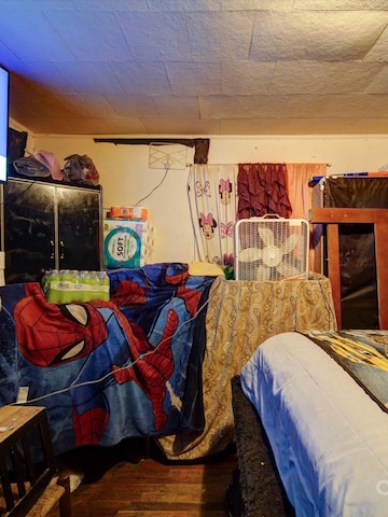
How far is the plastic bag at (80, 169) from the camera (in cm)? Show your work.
Opposite edges: (61, 171), (97, 171)
Physical size: about 31.8 cm
Size in the image = 97 - 61 = 36 px
Focal length: about 260 px
Distance = focal length * physical size / size in the image = 260 * 31.8 / 36 = 229.7 cm
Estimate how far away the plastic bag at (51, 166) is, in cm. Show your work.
Opposite edges: (37, 151), (62, 180)
Physical size: about 31.4 cm
Size in the image = sqrt((62 - 37)^2 + (180 - 151)^2) = 38 px
Distance = focal length * physical size / size in the image = 260 * 31.4 / 38 = 214.8 cm
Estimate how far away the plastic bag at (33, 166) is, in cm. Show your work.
Opposite edges: (13, 167), (48, 169)
Physical size: about 26.3 cm
Size in the image = sqrt((48 - 13)^2 + (169 - 167)^2) = 35 px
Distance = focal length * physical size / size in the image = 260 * 26.3 / 35 = 195.4 cm
